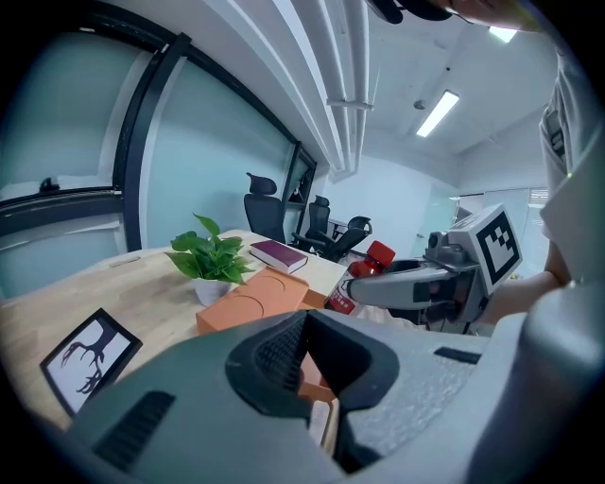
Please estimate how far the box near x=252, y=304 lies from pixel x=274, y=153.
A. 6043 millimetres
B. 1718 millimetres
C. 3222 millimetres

B

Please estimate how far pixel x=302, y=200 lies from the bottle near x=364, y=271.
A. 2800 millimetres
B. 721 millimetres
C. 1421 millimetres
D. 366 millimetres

A

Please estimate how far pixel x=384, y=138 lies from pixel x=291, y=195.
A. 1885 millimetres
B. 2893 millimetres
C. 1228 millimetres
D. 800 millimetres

B

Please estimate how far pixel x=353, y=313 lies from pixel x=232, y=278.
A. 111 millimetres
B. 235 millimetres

B

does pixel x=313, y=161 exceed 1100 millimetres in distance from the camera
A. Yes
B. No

A

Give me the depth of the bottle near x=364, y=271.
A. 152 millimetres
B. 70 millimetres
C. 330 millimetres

A

